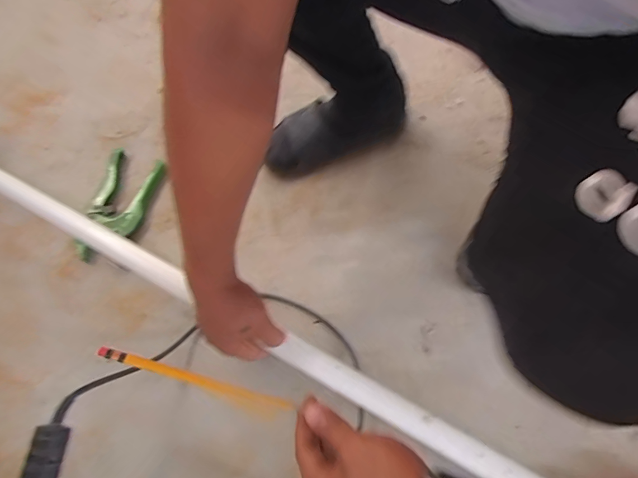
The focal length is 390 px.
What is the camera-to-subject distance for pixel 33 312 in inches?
22.22

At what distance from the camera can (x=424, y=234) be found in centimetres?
59.7

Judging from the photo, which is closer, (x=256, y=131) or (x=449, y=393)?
(x=256, y=131)

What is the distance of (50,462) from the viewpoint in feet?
1.232

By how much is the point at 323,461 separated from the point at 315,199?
411 millimetres

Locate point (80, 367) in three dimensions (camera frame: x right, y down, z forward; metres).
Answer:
(-0.323, 0.174, 0.530)

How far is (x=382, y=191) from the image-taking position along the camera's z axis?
641mm

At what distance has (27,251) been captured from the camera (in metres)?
0.624

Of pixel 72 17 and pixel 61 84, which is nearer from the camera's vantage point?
pixel 61 84

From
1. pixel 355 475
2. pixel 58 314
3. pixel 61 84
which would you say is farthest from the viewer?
pixel 61 84

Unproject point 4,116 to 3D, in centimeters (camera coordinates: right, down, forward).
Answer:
(-60.2, -23.5, 75.0)

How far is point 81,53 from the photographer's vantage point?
33.63 inches

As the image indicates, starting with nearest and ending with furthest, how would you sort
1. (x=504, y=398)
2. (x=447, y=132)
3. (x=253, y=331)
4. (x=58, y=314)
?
1. (x=253, y=331)
2. (x=504, y=398)
3. (x=58, y=314)
4. (x=447, y=132)

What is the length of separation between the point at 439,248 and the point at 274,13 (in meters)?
0.411

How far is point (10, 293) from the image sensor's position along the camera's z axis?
0.589 meters

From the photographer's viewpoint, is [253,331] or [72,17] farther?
[72,17]

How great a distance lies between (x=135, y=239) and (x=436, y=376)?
48.3 centimetres

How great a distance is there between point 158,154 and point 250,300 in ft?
1.379

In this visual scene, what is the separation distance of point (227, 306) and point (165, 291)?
0.213 m

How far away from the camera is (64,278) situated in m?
0.592

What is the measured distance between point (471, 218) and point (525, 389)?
9.65 inches

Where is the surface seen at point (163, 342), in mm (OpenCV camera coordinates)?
(-213, 142, 539)

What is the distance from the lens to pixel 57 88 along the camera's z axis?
0.798 m
